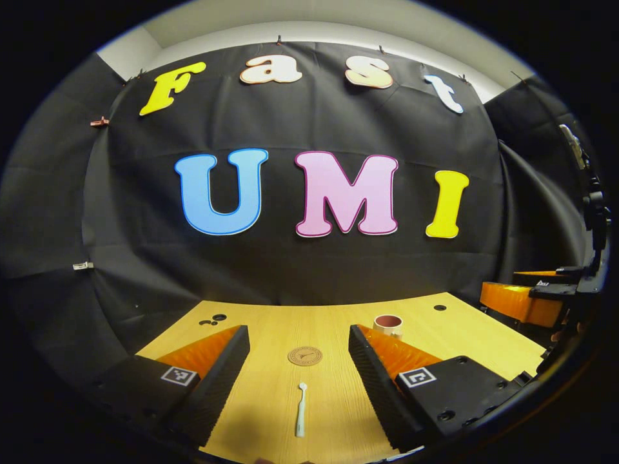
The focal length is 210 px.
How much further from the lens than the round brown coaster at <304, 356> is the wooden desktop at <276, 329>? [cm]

12.6 cm

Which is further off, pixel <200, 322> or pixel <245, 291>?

pixel <245, 291>

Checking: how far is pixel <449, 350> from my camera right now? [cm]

38.1 cm

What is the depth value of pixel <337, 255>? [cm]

70.7 cm

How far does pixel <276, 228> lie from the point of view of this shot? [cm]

67.4 cm

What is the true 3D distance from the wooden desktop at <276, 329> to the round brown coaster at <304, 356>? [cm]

15.6 cm

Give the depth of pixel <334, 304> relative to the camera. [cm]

74.5 cm

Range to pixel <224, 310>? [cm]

66.2 cm

